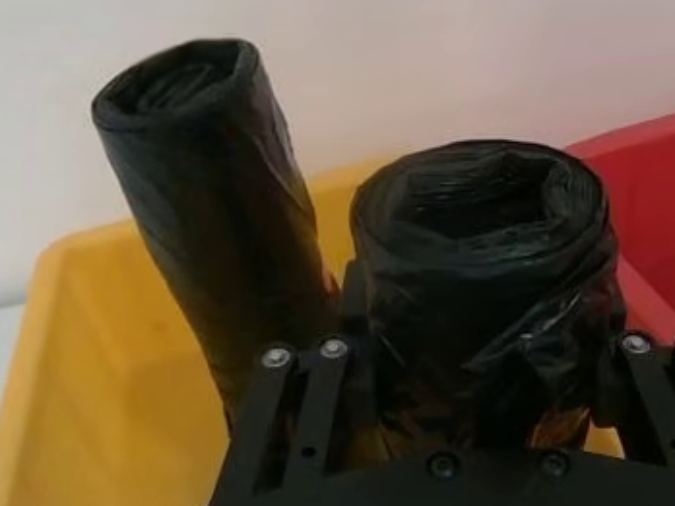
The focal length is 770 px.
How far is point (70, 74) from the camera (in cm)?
34.6
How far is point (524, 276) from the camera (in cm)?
13.9
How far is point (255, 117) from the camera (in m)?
0.20
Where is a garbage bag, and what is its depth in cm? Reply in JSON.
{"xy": [191, 125], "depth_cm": 18.7}
